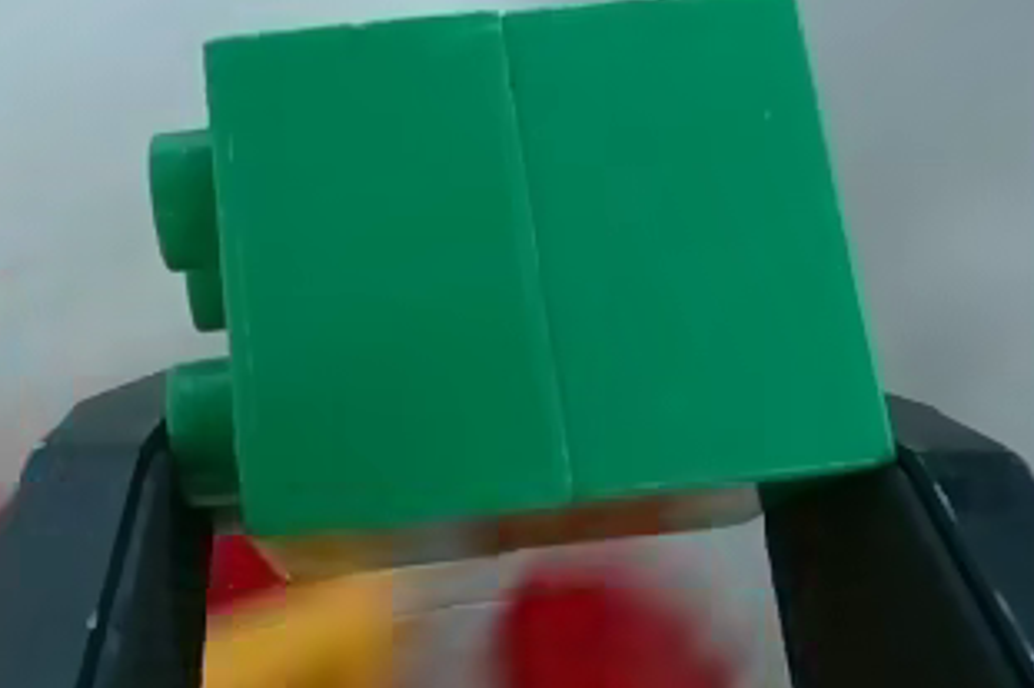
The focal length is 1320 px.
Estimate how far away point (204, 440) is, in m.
0.085
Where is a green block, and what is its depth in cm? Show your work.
Location: (706, 320)
Opposite edges: (543, 263), (838, 218)
Size in pixels = √((838 - 543)² + (263 - 218)²) = 298 px
True size ≈ 2.0 cm
Depth = focal length × true size / size in pixels = 1320 × 2.0 / 298 = 8.9 cm
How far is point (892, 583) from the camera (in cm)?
7.8
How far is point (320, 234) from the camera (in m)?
0.082
